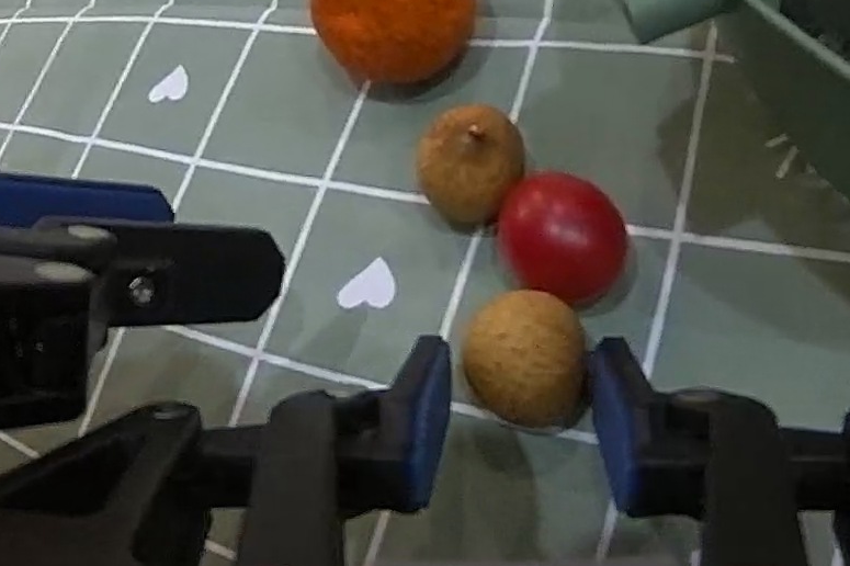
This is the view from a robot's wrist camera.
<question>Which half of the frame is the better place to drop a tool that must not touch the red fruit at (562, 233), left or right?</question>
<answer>left</answer>
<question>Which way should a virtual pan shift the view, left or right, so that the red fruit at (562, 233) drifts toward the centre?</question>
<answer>right</answer>
